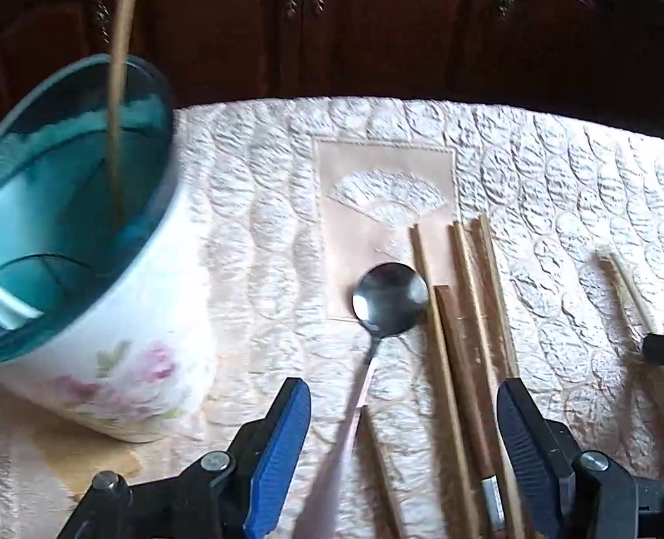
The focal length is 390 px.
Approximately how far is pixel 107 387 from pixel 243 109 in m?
0.221

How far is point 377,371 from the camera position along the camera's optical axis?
19.7 centimetres

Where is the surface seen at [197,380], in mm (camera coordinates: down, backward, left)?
(50, -167, 63)

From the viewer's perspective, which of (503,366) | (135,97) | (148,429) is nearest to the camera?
(135,97)

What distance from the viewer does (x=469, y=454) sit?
16.5cm

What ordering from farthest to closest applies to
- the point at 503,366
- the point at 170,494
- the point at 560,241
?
the point at 560,241
the point at 503,366
the point at 170,494

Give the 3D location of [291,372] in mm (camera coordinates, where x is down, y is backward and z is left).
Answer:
(53, -197, 22)

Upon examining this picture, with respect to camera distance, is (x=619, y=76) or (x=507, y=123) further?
(x=619, y=76)

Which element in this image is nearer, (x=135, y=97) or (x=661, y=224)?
(x=135, y=97)

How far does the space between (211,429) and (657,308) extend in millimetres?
312

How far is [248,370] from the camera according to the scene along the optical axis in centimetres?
19.8

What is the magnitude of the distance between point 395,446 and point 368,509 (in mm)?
34

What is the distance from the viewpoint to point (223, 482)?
72 millimetres

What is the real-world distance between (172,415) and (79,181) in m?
0.116

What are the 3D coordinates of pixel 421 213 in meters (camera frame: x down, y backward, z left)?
(-0.039, -0.263, -0.061)

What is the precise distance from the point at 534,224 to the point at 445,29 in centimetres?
64.9

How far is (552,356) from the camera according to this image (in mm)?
198

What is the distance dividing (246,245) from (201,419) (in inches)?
4.39

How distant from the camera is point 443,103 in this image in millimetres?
283

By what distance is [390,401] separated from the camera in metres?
0.186

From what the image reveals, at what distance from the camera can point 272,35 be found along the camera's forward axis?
2.231 feet

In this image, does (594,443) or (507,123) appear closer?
(594,443)

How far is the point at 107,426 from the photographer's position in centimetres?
14.1
